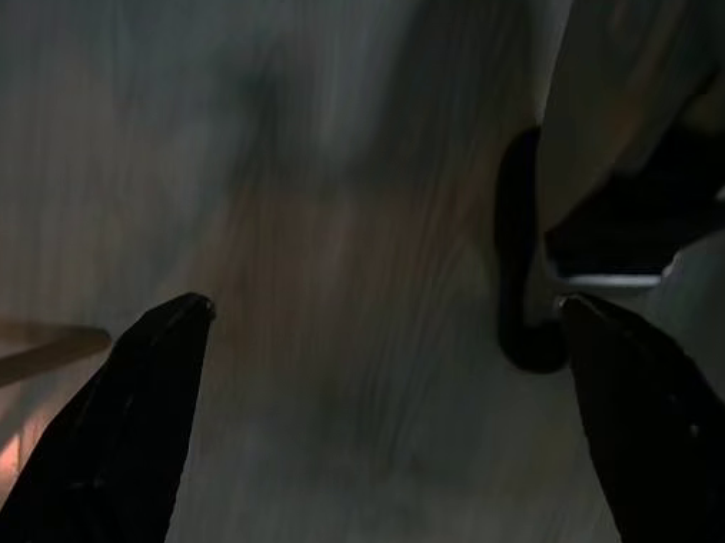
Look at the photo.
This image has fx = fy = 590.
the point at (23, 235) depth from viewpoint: 514 millimeters.
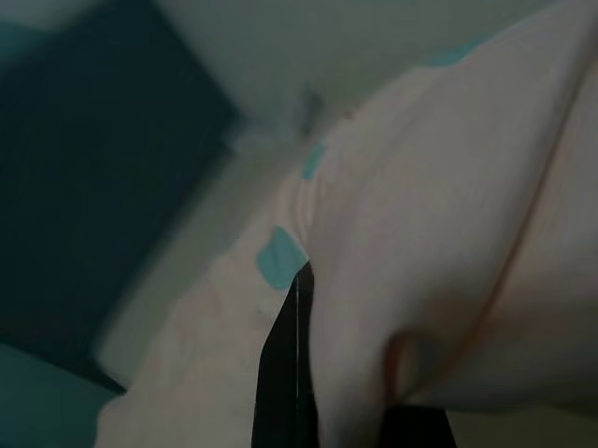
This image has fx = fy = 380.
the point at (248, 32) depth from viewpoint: 951 millimeters.
